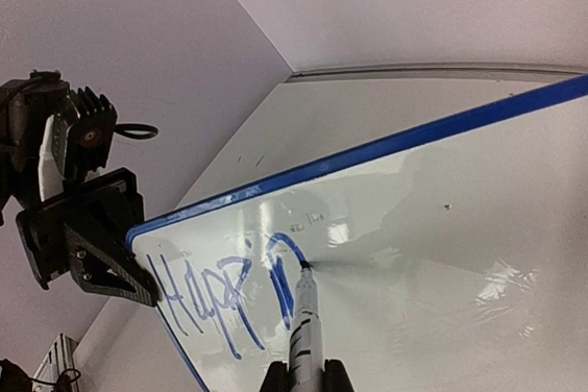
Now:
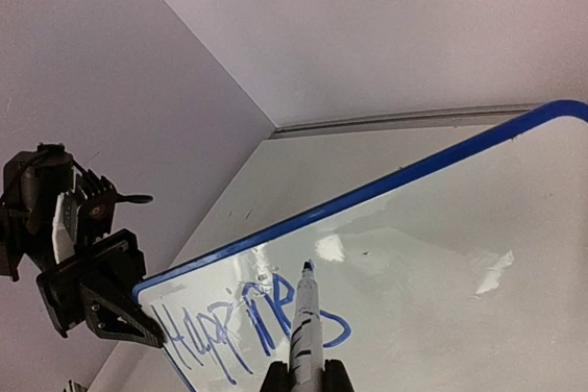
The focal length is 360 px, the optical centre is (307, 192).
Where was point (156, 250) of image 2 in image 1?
[158, 194]
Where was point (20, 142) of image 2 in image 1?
[13, 75]
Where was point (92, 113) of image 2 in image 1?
[93, 47]
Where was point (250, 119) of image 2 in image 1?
[266, 60]
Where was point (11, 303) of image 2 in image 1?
[1, 252]
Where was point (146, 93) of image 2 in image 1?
[154, 27]
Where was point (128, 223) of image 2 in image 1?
[128, 166]
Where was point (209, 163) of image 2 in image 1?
[218, 104]
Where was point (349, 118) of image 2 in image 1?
[375, 64]
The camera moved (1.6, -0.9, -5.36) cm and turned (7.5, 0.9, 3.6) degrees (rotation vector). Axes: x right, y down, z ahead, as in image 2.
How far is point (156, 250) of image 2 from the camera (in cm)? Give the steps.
Match in image 1: (158, 194)
Lens distortion: too large to triangulate
Depth ≈ 69.3 cm
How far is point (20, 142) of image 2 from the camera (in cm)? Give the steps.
Match in image 1: (13, 75)
Lens distortion: too large to triangulate
Depth ≈ 50.1 cm
